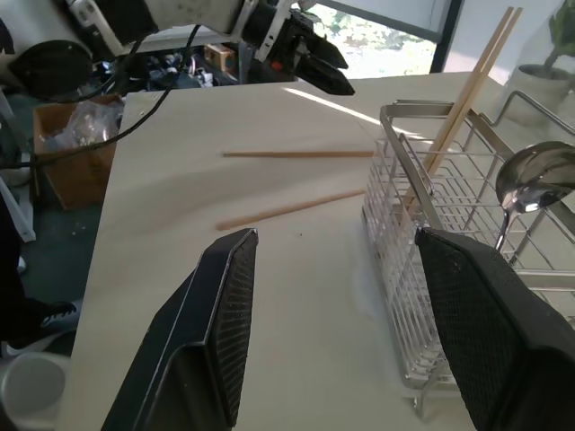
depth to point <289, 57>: 0.371 m.
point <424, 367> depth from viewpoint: 0.254 m.
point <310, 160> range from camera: 0.508 m.
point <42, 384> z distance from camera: 0.403 m.
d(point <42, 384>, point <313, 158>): 0.437 m.
